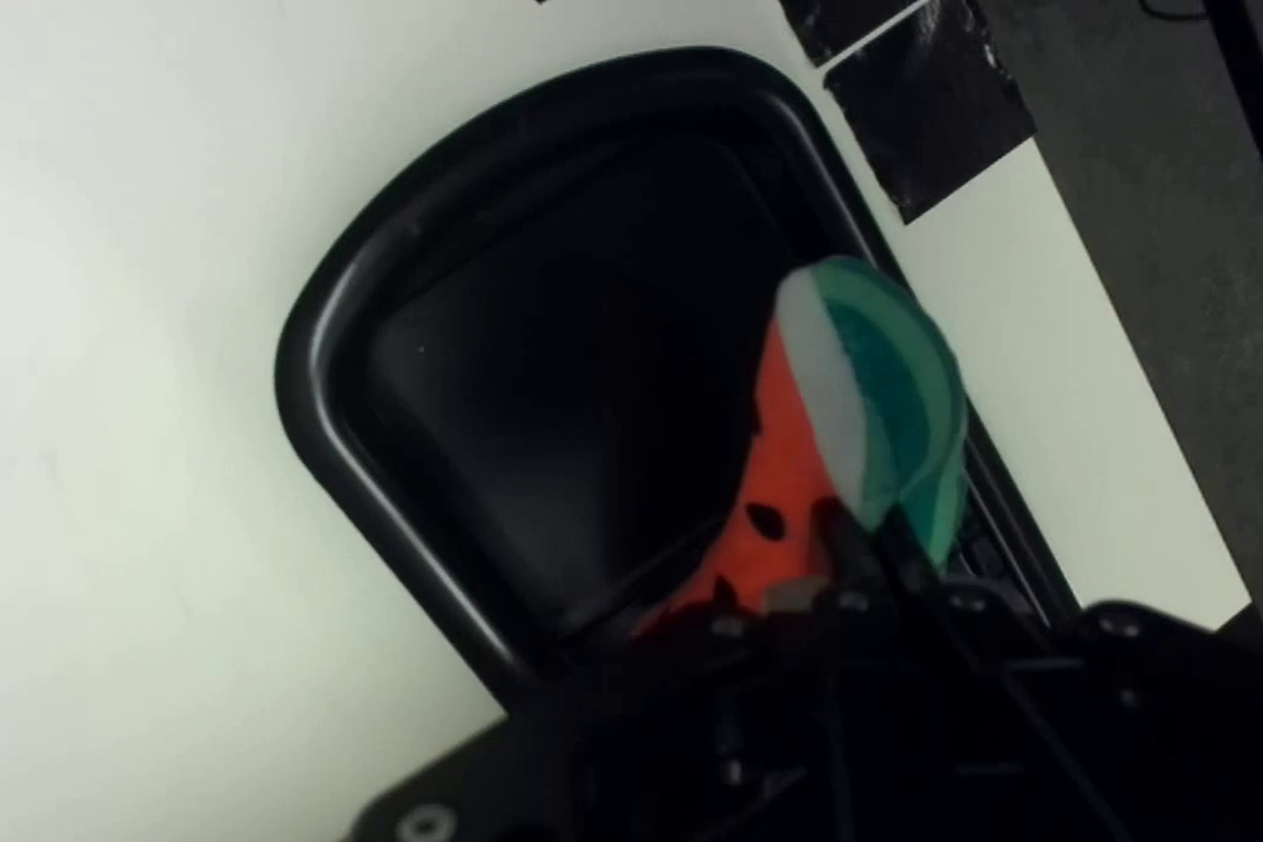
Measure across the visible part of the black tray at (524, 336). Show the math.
Real span ≈ 15.0 cm
Edge pixels: (361, 529), (829, 145)
Apparent span = √((829 - 361)² + (529 - 145)²) = 605 px
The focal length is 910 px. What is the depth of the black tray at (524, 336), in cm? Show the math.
Depth = focal length × real span / apparent span = 910 × 15.0 / 605 = 22.6 cm
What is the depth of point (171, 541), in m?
0.24
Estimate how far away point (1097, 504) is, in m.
0.30
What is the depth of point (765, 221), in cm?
25.4
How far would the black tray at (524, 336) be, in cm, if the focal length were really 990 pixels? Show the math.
Depth = focal length × real span / apparent span = 990 × 15.0 / 605 = 24.5 cm
